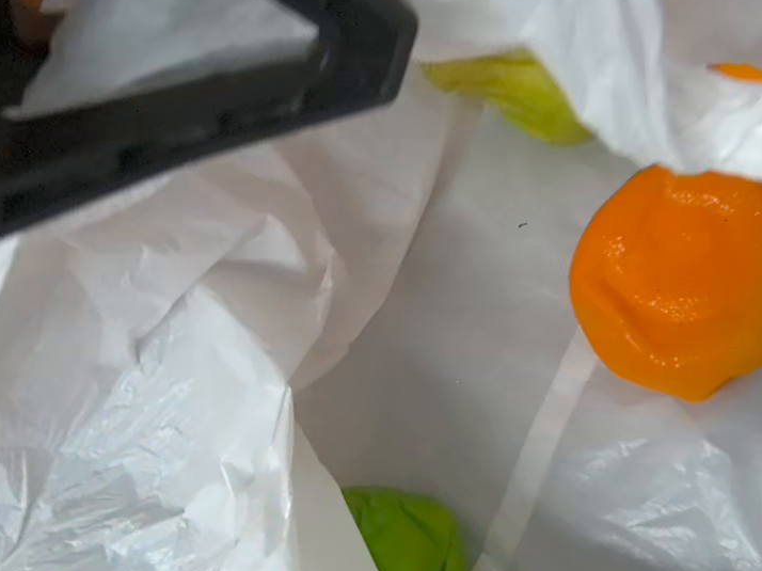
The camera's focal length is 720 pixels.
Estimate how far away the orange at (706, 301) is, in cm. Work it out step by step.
Actual size ≈ 6.9 cm
Edges: (616, 192), (760, 365)
Apparent size = √((760 - 616)² + (365 - 192)²) = 225 px
Depth = focal length · actual size / apparent size = 720 · 6.9 / 225 = 22.1 cm
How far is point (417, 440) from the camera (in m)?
0.302
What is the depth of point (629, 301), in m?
0.235
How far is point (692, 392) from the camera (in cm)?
23.9
